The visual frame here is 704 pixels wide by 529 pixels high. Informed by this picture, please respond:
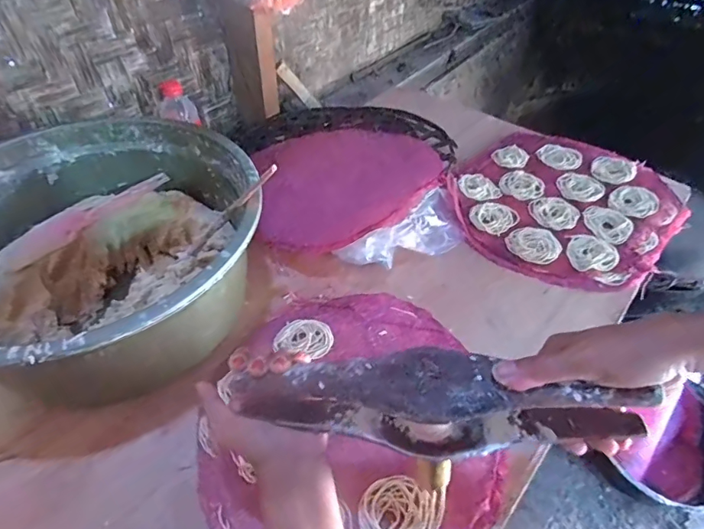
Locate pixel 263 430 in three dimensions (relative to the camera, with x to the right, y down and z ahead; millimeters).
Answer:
(-75, 141, 395)

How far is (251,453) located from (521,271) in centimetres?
47.6

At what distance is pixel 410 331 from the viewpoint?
61.6cm

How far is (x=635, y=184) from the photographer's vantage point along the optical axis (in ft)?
2.64

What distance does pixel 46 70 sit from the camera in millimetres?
737

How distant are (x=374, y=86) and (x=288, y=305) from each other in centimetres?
87.7

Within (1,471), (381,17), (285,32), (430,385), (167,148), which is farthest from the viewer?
(381,17)

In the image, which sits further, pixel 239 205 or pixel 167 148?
pixel 167 148

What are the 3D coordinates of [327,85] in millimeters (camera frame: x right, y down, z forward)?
(-63, -467, 1234)

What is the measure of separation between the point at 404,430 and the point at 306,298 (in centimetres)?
32.4

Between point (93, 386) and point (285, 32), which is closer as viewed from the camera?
point (93, 386)

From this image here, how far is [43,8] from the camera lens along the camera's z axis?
0.70 meters

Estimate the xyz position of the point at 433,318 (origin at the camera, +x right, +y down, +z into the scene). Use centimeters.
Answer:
(11.0, 7.4, 63.1)

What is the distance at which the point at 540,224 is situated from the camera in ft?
2.44

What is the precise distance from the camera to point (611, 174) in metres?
0.82

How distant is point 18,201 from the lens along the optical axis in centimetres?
68.2

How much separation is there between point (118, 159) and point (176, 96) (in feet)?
0.58

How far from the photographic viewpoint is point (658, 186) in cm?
80.3

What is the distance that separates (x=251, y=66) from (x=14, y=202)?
0.49 metres

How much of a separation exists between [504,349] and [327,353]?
0.23 m

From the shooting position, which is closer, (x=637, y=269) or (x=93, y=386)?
(x=93, y=386)

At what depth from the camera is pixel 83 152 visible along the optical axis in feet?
2.32

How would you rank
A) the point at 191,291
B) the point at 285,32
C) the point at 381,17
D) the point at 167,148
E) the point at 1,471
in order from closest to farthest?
1. the point at 191,291
2. the point at 1,471
3. the point at 167,148
4. the point at 285,32
5. the point at 381,17
